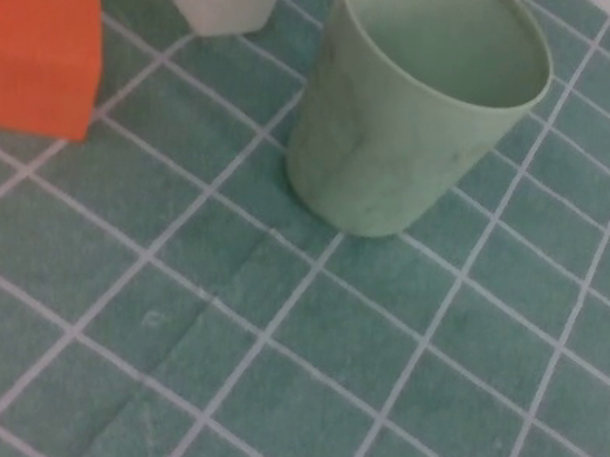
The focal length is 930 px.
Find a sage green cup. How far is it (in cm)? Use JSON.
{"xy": [431, 62], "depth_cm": 35.9}
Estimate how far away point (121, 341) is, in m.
0.301
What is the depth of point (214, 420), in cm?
29.9
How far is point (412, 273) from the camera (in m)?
0.372
